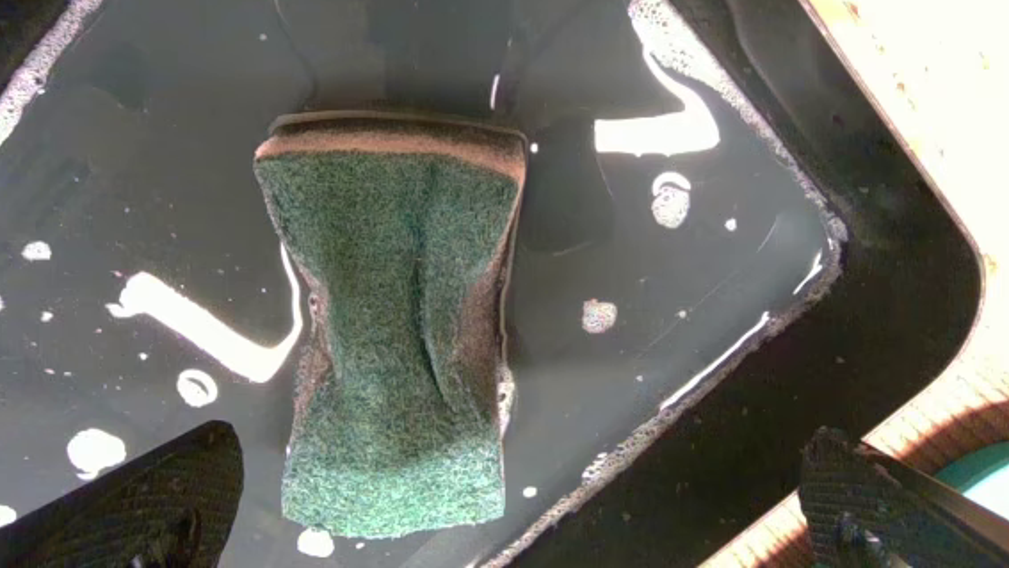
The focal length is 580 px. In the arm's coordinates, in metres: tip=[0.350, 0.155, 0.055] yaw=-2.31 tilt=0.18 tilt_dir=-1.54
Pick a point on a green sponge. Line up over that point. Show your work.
Green sponge: pixel (397, 319)
Going straight down, the gripper lands at: (496, 343)
Gap right in the picture ≈ -0.021 m
Gap up in the picture ≈ 0.012 m
Picture right, in the arm's axes = (cos(yaw), sin(yaw)) = (cos(-2.31), sin(-2.31)) = (-0.674, -0.739)
Picture up, in the arm's axes = (-sin(yaw), cos(yaw)) = (0.739, -0.674)
Move = gap right * picture right + gap up * picture up = -0.021 * (-0.674, -0.739) + 0.012 * (0.739, -0.674) = (0.023, 0.007) m
New position = tip + move = (0.350, 0.155) + (0.023, 0.007) = (0.373, 0.162) m
Length of the move = sqrt(0.023^2 + 0.007^2) = 0.024 m
Lined up to begin with (within 0.02 m)? 0.024 >= 0.02, so no
